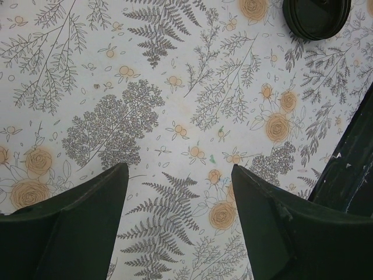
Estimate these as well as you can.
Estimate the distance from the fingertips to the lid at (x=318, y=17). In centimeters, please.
31.6 cm
